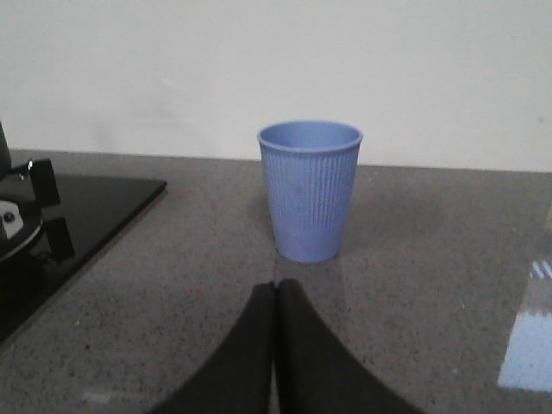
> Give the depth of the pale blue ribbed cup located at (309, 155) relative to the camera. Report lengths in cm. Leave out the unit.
29.3
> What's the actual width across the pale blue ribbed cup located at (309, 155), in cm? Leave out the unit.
6.6
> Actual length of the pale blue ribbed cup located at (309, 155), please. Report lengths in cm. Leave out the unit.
11.9
